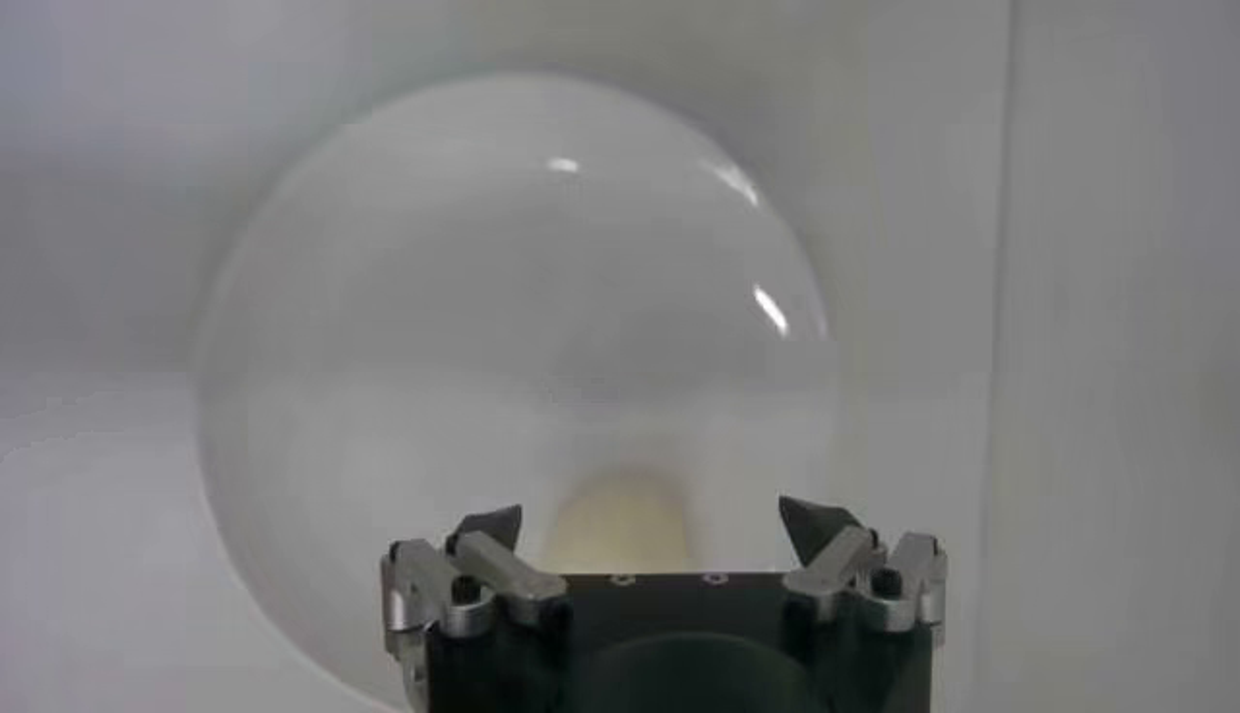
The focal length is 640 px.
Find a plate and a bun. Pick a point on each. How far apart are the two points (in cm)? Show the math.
Plate: at (483, 291), depth ≈ 31.3 cm
Bun: at (620, 526), depth ≈ 34.1 cm
Gap across the image ≈ 13.9 cm
Depth gap = 34.1 − 31.3 = 2.8 cm
Straight-line distance = √(gap across the image² + depth gap²) = √(13.9² + 2.8²) = 14.2 cm
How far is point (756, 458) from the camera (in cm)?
36.3
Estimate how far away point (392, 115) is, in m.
0.28
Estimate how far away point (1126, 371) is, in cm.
45.6
